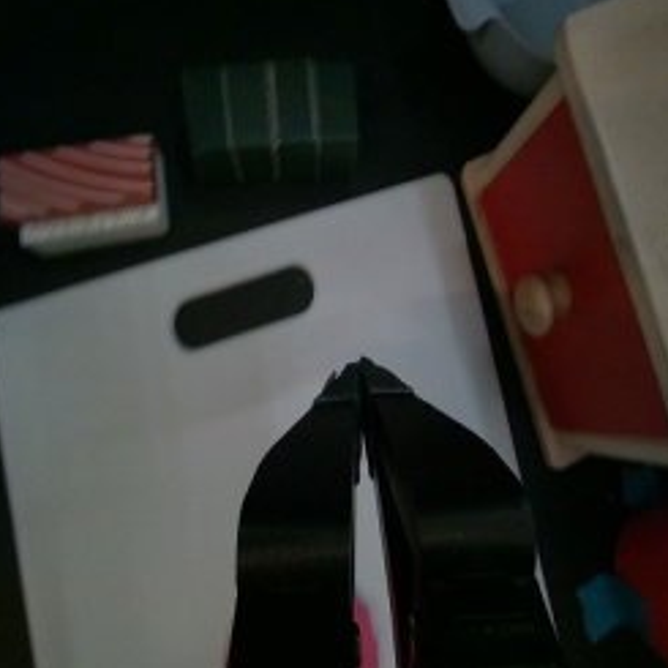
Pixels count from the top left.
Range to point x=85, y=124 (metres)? 0.248 metres
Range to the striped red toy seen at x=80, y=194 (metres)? 0.225 metres
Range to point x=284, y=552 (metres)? 0.070 metres
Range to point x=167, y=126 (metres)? 0.255 metres
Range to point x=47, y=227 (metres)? 0.226 metres
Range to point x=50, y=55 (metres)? 0.249 metres
